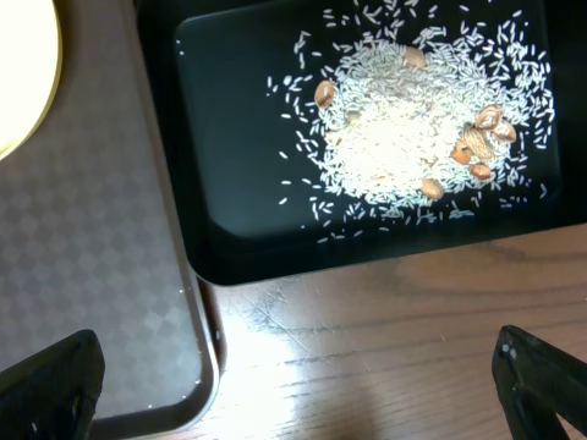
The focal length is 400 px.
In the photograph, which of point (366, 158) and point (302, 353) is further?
point (302, 353)

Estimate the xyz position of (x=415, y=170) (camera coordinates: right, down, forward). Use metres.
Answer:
(0.084, -0.034, 0.275)

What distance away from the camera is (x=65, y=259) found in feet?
0.936

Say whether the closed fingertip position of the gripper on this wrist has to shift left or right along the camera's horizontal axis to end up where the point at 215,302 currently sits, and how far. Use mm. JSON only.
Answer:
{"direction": "left", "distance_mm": 56}

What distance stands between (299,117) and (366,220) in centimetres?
8.5

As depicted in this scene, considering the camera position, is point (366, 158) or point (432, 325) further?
point (432, 325)

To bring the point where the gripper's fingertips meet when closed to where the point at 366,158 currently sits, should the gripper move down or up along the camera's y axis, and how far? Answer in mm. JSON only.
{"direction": "up", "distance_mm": 77}

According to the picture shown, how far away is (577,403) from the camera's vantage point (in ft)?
0.216

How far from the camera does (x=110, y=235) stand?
0.283m

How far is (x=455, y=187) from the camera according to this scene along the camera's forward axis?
27.8 centimetres

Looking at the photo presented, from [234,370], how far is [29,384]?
9.52 inches

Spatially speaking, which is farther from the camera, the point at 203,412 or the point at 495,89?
the point at 203,412

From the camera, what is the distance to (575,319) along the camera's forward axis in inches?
11.64

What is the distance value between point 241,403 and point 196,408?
0.111ft

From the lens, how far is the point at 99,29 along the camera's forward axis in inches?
10.40

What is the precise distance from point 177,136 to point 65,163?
0.086 m

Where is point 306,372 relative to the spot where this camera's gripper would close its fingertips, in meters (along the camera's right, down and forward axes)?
(0.011, 0.080, 0.204)

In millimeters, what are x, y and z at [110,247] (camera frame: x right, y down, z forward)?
(-132, 20, 284)

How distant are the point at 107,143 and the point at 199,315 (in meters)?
0.139

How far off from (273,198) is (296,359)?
0.403 feet

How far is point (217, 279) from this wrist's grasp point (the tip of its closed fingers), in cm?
16.5

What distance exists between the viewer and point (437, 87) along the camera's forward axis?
268mm

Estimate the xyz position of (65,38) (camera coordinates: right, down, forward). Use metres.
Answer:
(-0.155, -0.123, 0.265)

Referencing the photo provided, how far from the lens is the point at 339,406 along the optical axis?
30.3 cm

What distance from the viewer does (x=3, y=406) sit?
6.6 centimetres
